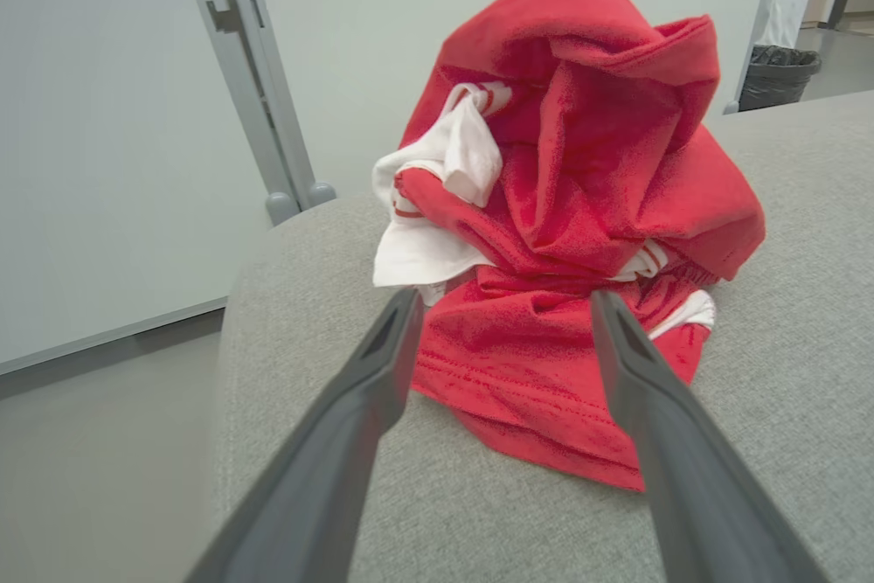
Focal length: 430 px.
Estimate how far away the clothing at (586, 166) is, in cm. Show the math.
Physical size ~ 16.4 cm
Edge pixels: (462, 422), (655, 26)
Size in the image = sqrt((655 - 462)**2 + (422 - 26)**2) = 441 px
Distance = focal length * physical size / size in the image = 430 * 16.4 / 441 = 16.0 cm
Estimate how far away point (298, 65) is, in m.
0.591
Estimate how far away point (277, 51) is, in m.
0.571
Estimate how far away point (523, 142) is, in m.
0.202
